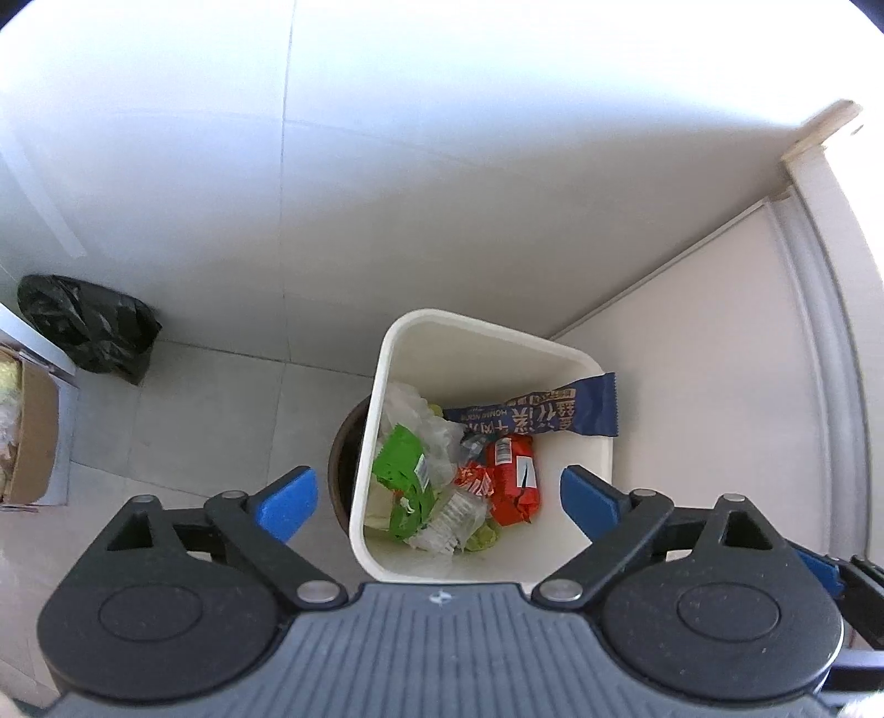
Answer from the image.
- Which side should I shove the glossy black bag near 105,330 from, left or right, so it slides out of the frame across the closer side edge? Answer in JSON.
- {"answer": "right"}
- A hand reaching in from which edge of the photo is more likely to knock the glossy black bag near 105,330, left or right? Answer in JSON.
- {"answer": "left"}
